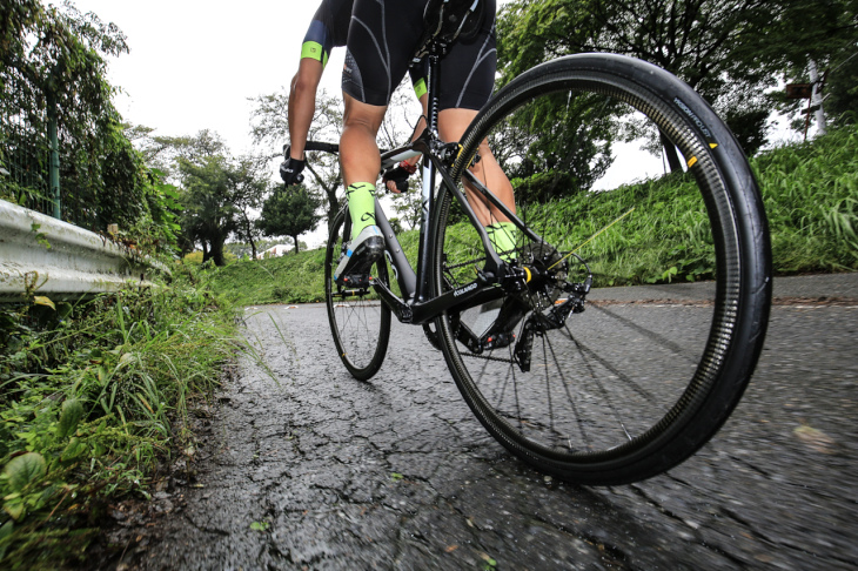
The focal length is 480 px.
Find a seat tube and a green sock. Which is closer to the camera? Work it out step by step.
Seat tube: at (427, 187), depth ≈ 110.8 cm
Green sock: at (361, 206), depth ≈ 129.1 cm
Depths: 110.8 < 129.1
Closer to the camera: seat tube
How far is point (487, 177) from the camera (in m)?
1.011
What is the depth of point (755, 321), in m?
0.552
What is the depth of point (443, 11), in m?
1.010
